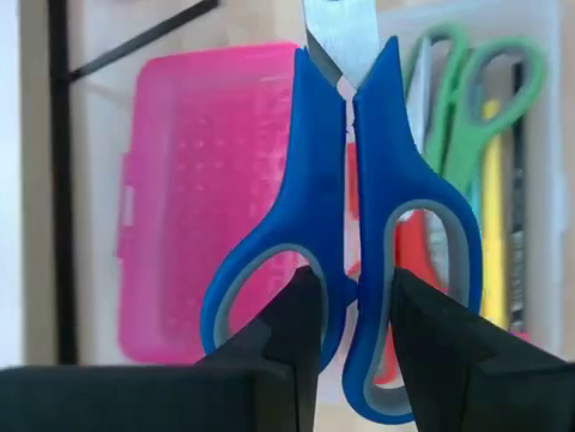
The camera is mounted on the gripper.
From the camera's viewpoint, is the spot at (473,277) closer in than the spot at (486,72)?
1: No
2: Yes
2: Yes
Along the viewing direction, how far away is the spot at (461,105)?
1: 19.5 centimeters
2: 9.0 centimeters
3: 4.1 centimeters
1: 19.5 centimeters
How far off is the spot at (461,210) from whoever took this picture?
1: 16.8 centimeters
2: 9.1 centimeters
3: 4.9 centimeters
2: 9.1 centimeters
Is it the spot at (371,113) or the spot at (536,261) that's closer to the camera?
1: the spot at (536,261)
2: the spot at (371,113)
2: the spot at (371,113)
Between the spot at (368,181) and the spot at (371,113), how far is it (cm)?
1.6 centimeters.
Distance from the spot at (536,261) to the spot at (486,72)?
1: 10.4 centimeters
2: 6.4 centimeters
1: 10.4 centimeters
